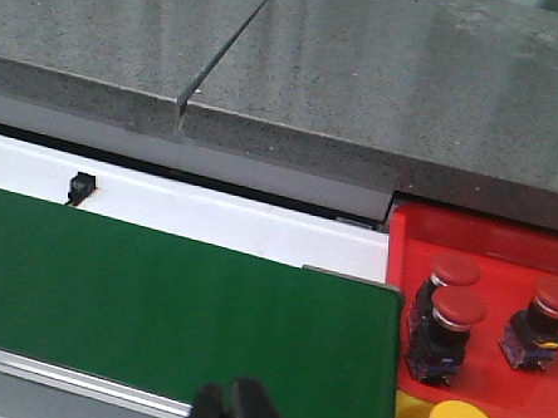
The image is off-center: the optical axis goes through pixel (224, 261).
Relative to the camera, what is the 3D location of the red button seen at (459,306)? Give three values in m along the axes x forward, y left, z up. (0.442, -0.167, -0.032)
